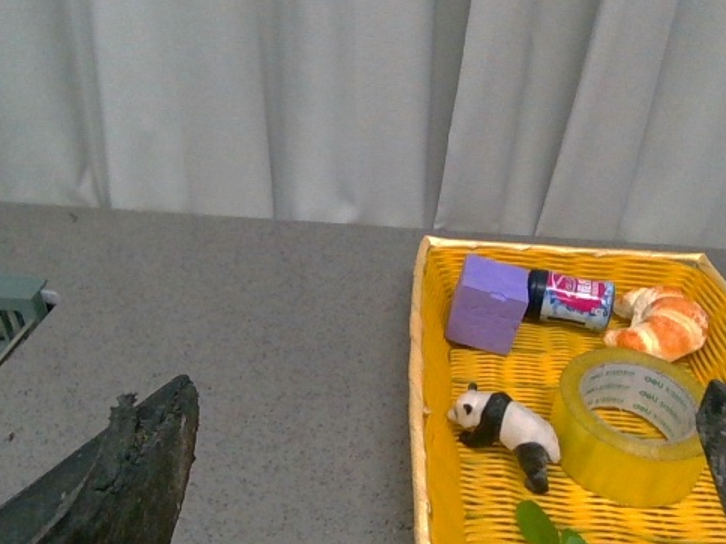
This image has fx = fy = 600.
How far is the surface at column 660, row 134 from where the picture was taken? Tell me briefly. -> The surface at column 660, row 134 has a depth from the camera of 67.0 cm.
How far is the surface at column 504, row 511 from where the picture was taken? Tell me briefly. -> The surface at column 504, row 511 has a depth from the camera of 39.1 cm.
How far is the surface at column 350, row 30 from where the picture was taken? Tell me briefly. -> The surface at column 350, row 30 has a depth from the camera of 63.1 cm.
